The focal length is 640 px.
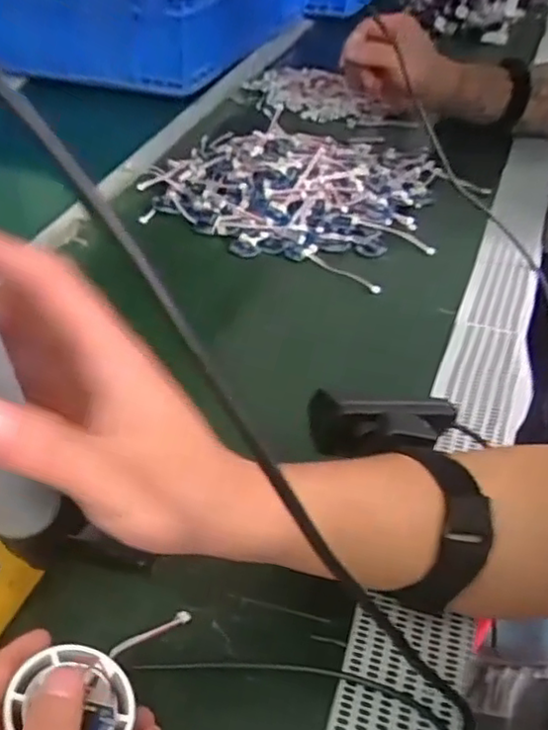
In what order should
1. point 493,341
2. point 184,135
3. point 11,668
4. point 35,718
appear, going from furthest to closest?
point 184,135 → point 493,341 → point 11,668 → point 35,718

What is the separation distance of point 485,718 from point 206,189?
55.2 cm

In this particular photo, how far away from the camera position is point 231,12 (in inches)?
39.49

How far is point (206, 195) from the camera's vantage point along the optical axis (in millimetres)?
698

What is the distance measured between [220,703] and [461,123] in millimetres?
805

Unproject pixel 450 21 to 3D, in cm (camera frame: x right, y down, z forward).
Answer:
(26.8, -54.7, 128.8)

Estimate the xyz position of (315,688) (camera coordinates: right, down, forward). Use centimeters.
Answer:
(1.9, 15.4, 28.5)

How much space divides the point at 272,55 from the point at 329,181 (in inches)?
22.80

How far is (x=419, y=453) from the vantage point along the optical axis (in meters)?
0.32

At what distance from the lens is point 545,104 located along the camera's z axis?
92.3 cm

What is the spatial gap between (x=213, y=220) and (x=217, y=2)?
0.44 meters

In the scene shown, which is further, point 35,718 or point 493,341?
point 493,341

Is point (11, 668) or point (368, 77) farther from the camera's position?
point (368, 77)

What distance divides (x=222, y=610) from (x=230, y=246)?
0.41m

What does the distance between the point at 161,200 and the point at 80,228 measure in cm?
10.1

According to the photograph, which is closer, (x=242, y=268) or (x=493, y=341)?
(x=493, y=341)

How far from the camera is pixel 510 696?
503 millimetres

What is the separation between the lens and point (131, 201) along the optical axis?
69.0 centimetres

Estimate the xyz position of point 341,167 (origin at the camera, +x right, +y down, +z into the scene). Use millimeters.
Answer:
(56, -185, 720)

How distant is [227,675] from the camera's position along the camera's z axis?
289mm

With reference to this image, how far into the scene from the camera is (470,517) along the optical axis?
0.29m

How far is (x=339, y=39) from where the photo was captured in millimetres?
1311

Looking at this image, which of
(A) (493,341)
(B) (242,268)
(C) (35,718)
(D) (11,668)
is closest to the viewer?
(C) (35,718)
